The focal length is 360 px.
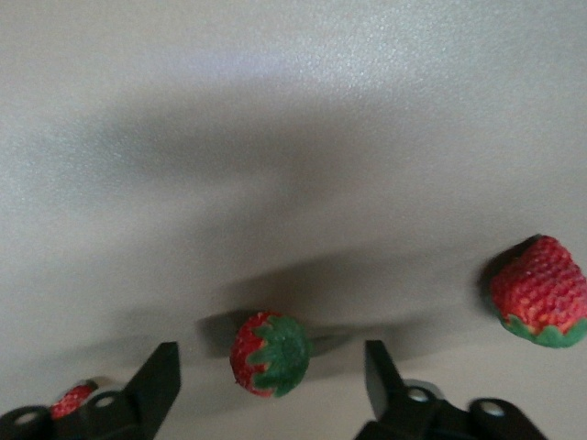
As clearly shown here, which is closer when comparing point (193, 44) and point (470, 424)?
point (470, 424)

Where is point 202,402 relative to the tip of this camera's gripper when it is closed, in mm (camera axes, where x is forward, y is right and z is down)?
(6, -34, 28)

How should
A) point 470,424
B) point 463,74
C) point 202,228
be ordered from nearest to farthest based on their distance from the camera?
point 470,424
point 463,74
point 202,228

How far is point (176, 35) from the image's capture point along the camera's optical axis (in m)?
0.12

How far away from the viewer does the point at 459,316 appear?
0.490 ft

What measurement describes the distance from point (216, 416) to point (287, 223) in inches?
4.20

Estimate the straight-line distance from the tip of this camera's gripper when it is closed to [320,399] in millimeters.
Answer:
33

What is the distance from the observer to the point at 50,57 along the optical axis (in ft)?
0.40

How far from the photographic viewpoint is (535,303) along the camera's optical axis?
0.12 meters

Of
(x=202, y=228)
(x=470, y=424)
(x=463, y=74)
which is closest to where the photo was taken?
(x=470, y=424)

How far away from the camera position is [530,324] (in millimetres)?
122

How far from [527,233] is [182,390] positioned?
166mm

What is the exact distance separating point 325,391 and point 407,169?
0.11m

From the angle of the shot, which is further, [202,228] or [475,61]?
[202,228]

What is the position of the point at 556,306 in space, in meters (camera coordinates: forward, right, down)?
(0.118, 0.087, 0.029)

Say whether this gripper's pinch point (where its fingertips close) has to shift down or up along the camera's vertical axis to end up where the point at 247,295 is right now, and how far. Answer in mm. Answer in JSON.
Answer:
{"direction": "up", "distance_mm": 28}

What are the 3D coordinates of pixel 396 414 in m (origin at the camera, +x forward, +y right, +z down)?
(0.098, 0.028, 0.054)

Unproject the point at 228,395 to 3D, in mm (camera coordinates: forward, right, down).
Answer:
(168, -32, 83)

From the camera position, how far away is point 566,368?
6.14 inches

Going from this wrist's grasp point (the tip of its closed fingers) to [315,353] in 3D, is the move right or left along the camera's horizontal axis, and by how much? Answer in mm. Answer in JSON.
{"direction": "right", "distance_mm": 19}

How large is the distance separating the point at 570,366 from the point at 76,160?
8.80 inches

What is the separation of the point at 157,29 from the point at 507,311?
6.18 inches

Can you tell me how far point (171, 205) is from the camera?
13.9 cm

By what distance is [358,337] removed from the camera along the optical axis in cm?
15.5

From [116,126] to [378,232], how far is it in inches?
4.18

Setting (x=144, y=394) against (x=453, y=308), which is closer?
(x=144, y=394)

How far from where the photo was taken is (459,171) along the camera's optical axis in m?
0.13
